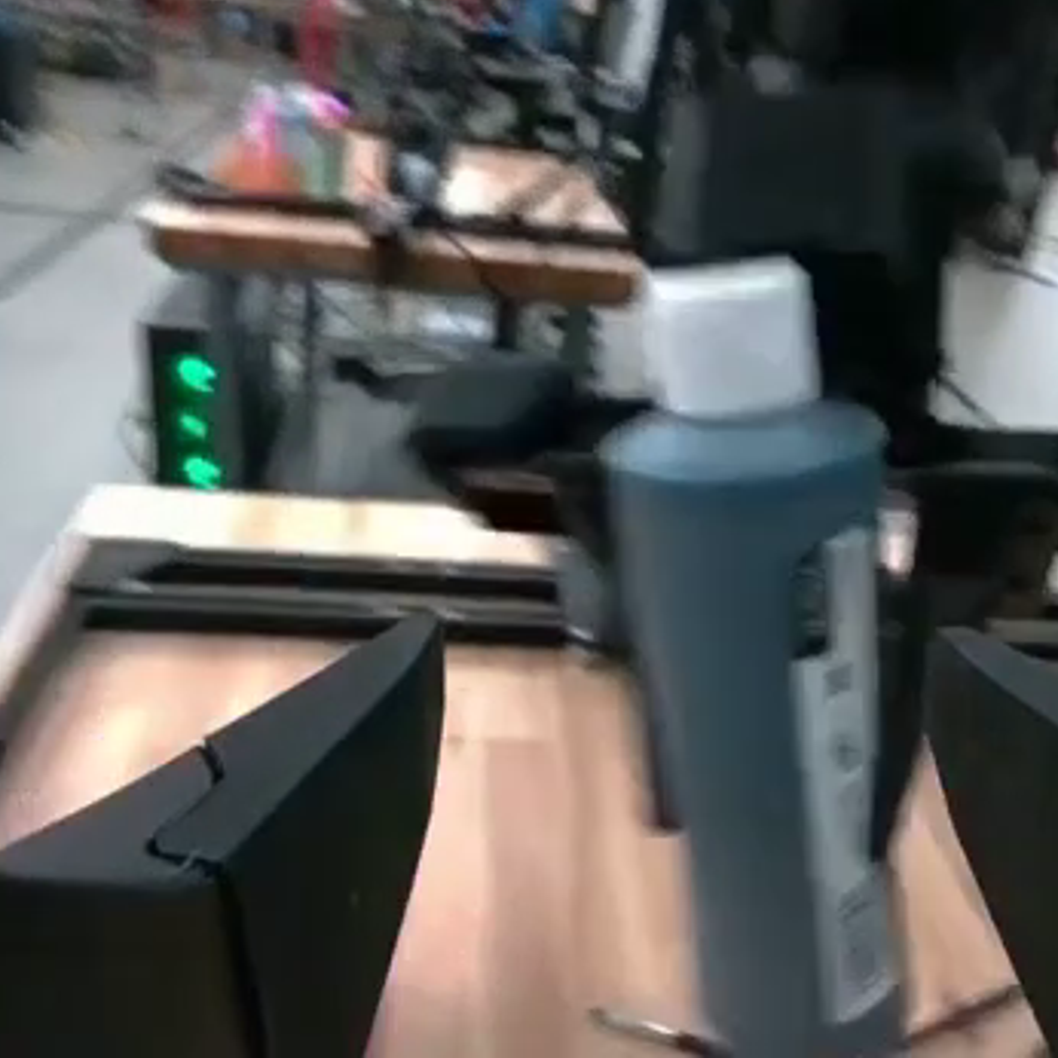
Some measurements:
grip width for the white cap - 29 mm.
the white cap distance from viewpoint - 171 mm.
